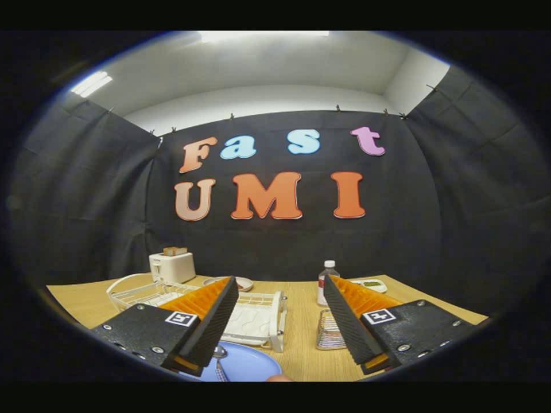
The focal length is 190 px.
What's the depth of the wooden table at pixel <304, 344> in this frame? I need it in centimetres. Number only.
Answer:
27.6
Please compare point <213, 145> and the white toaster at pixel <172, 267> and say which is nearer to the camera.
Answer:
white toaster at pixel <172, 267>
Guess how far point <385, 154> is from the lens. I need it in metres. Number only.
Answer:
0.834
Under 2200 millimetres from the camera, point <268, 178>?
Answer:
yes
